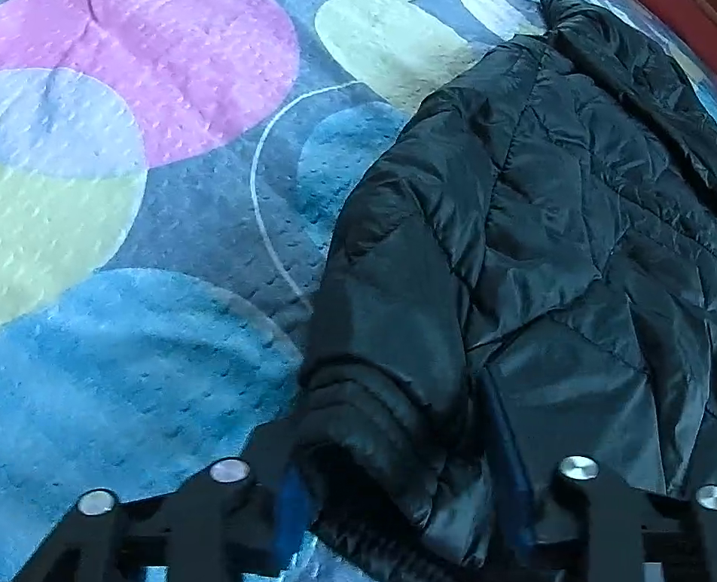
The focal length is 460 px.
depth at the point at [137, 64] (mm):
146
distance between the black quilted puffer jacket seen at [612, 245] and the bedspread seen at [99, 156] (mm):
211
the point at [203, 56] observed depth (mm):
161
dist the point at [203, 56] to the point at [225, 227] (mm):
82
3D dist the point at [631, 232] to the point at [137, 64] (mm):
237
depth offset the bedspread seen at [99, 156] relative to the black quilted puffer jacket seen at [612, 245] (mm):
-62
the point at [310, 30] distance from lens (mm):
196
